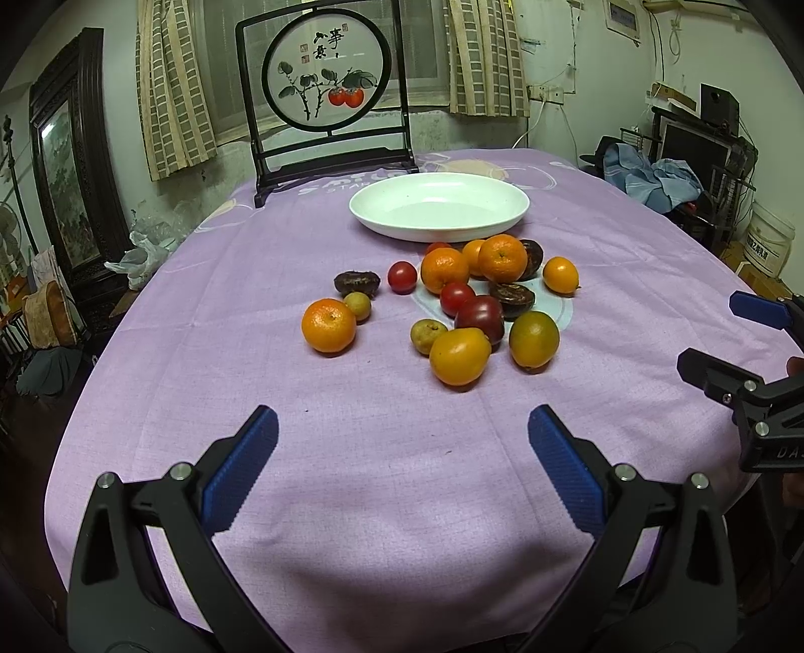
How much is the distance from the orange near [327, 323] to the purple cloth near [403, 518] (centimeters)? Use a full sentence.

Measured in 3D, the distance from the orange near [327, 323] to the purple cloth near [403, 518] is 14.6 cm.

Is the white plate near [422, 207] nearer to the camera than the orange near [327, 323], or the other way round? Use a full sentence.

Comparing the orange near [327, 323] and the white plate near [422, 207], the smaller distance from the camera belongs to the orange.

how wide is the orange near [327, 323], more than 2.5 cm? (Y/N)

Y

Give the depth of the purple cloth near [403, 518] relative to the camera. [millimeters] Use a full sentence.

The purple cloth near [403, 518] sits 138 mm from the camera.

